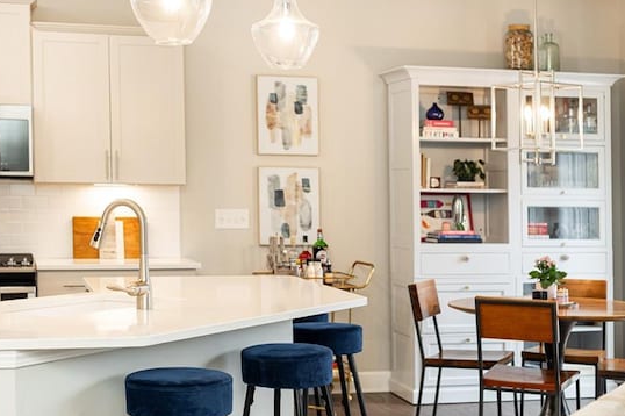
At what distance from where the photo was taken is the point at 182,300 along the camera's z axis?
371 centimetres

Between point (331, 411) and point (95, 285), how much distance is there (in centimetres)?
134

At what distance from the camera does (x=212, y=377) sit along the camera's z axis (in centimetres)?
300

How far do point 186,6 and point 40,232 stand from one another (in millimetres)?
2797

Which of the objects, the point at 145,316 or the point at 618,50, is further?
the point at 618,50

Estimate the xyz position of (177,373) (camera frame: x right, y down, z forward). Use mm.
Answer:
(-455, 557, 3039)

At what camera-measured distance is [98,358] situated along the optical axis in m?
3.06

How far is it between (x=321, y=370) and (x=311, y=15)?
11.3 ft

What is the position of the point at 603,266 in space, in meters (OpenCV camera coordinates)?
(2.02, 0.41, 6.32)

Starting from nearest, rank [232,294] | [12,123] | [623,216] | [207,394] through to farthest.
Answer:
[207,394]
[232,294]
[12,123]
[623,216]

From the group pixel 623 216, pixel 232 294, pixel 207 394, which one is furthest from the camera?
pixel 623 216

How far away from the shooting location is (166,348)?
3307mm

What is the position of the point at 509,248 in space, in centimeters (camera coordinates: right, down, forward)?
(133, 27, 612)

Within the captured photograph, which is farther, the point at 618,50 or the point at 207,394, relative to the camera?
the point at 618,50

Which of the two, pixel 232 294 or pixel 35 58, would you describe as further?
pixel 35 58

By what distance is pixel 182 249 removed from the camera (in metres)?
6.00

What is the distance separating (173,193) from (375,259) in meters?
1.48

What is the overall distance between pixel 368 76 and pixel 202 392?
3829 mm

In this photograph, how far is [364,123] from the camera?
20.8ft

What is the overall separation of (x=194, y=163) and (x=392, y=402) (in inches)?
80.6

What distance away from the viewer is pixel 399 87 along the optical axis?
6172 mm

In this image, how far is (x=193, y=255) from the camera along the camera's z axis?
6.02m

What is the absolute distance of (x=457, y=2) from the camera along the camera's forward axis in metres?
6.51
